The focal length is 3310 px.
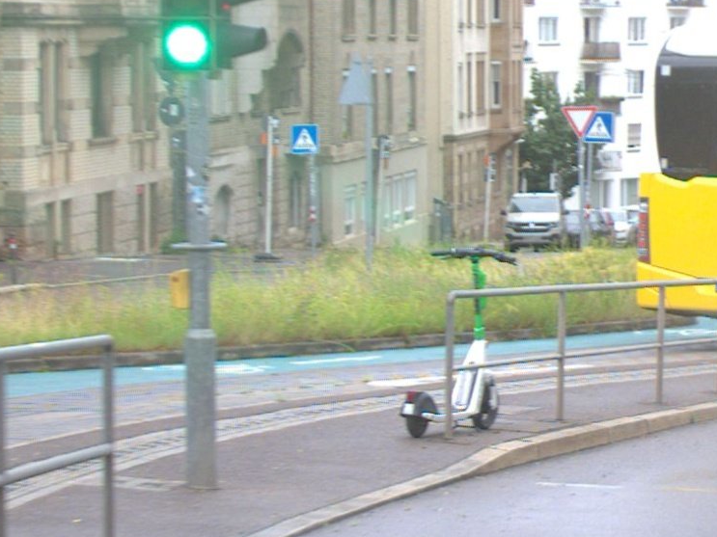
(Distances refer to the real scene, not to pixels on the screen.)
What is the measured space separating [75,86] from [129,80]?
15.0 ft

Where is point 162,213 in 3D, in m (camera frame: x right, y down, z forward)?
(-4.27, -1.19, 72.40)

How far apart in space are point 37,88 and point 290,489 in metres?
48.0

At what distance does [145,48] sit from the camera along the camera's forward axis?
6849 cm

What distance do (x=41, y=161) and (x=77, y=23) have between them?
3.06 meters

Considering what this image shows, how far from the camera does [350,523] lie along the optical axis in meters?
16.2

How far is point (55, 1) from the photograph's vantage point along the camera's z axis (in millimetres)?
64548

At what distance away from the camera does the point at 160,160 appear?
7254 cm

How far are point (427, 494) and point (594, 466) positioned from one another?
8.82 ft

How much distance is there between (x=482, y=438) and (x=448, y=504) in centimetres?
280

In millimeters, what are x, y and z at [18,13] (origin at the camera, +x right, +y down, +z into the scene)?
(-6583, -4906, 64518)

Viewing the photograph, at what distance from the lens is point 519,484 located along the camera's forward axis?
18.5 metres

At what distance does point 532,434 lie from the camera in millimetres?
20793

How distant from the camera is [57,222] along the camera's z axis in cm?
6468

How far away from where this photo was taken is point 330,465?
18.4 metres

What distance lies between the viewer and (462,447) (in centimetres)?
1974

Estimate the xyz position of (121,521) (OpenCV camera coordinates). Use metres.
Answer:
(-1.12, 1.18, 15.60)
